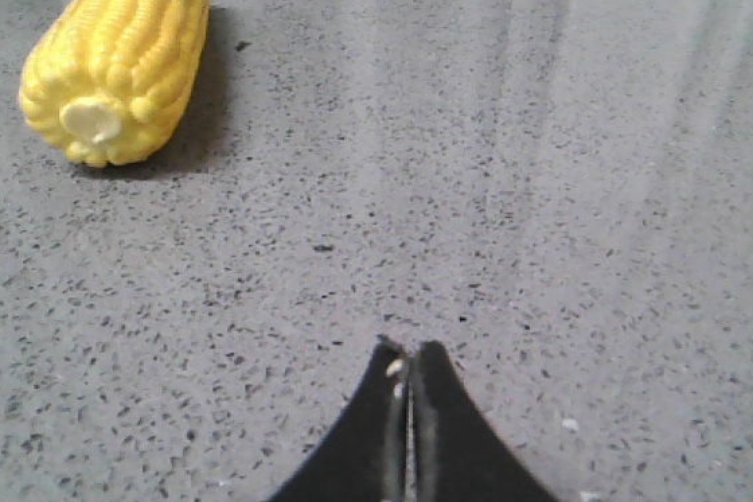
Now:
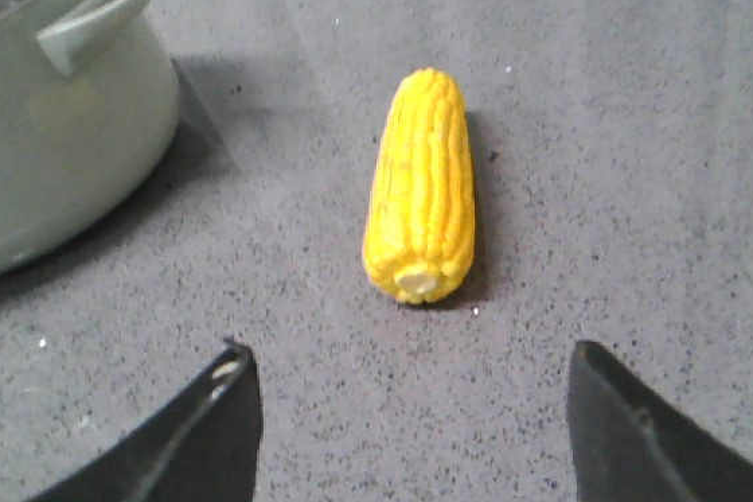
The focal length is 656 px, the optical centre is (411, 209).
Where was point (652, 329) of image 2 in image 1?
[395, 202]
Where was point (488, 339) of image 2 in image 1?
[189, 209]
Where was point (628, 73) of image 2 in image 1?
out of view
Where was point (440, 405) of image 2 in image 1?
[99, 277]
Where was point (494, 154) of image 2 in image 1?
[243, 43]
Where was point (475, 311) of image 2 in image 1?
[179, 182]
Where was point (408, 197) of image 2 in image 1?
[95, 18]
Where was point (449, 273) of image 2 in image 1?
[141, 115]
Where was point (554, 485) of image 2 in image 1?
[239, 360]
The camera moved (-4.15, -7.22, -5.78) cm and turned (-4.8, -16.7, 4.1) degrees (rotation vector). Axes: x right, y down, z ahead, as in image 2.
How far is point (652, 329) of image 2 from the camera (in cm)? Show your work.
In image 1: (395, 202)
Lens distortion: small
Corrected for the turn = (395, 202) rotated by (4.8, 16.7, -4.1) degrees = (588, 139)
Shift in y = 139 − 329 = -190 px
Pixels from centre = 139 − 209 = -70 px
Depth = (focal length × move down − pixels from centre × move ahead) ÷ shift = (656 × (-7.22) − (-70) × (-5.78)) ÷ (-190) = (-4736.32 − 404.6) ÷ (-190) = -5140.92 ÷ (-190) = 27.1 cm
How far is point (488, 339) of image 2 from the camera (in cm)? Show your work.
In image 1: (189, 209)
Lens distortion: small
Corrected for the turn = (189, 209) rotated by (4.8, 16.7, -4.1) degrees = (386, 163)
Shift in y = 163 − 339 = -176 px
Pixels from centre = 163 − 209 = -46 px
Depth = (focal length × move down − pixels from centre × move ahead) ÷ shift = (656 × (-7.22) − (-46) × (-5.78)) ÷ (-176) = (-4736.32 − 265.88) ÷ (-176) = -5002.2 ÷ (-176) = 28.4 cm
